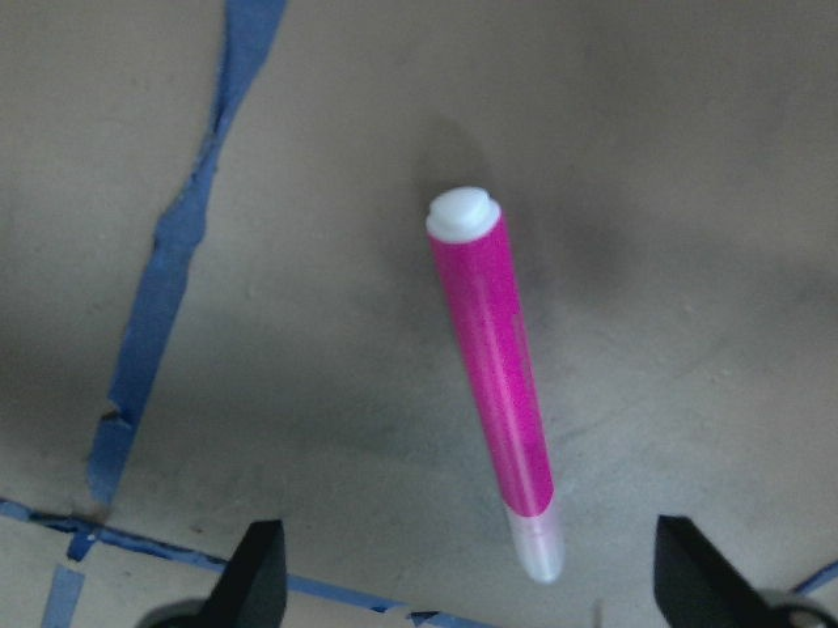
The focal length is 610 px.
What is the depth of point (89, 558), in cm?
20.4
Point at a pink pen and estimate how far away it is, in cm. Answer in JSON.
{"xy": [498, 380], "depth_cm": 14.5}
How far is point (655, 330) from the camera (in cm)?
14.7
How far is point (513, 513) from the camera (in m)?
0.177
